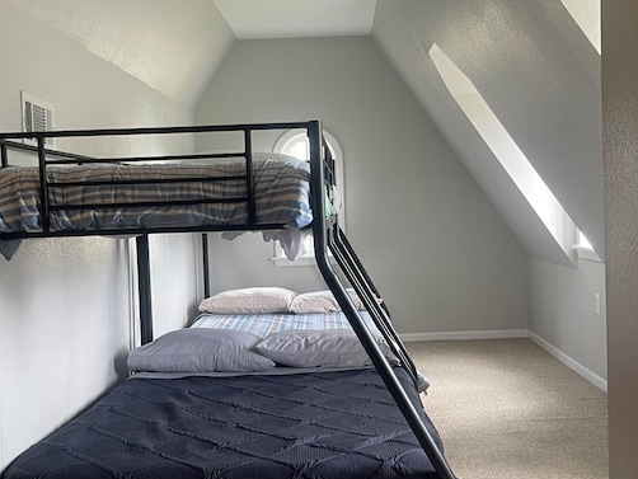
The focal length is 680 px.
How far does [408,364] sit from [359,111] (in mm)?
2805

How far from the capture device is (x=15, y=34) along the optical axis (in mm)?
2250

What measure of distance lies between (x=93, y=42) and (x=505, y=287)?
381 cm

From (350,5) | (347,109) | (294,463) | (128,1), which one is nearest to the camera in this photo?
(294,463)

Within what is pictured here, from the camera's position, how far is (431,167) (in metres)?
5.51

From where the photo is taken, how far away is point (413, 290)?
5556 millimetres

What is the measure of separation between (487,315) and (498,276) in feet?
1.10

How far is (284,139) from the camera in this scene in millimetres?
5473

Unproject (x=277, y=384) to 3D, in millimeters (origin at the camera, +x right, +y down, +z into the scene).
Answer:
(-181, 634, 3011)

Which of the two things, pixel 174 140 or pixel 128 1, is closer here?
pixel 128 1

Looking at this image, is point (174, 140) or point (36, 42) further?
point (174, 140)

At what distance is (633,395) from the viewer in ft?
4.64

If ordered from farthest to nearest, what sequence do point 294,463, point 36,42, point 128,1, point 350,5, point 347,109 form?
point 347,109 > point 350,5 > point 128,1 > point 36,42 > point 294,463

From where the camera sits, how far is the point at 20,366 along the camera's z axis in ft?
7.48

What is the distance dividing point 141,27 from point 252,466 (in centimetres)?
229

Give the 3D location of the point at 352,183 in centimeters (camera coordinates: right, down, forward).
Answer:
(27, -45, 552)

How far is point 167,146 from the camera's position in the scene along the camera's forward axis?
14.8ft

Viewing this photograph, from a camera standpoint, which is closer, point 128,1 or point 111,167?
point 111,167

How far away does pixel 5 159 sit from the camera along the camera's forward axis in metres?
2.17

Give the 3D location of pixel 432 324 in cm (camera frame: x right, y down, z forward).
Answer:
(93, 69, 558)

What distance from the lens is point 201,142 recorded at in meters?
5.60

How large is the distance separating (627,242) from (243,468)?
124cm

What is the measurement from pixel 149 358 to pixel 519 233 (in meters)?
3.19
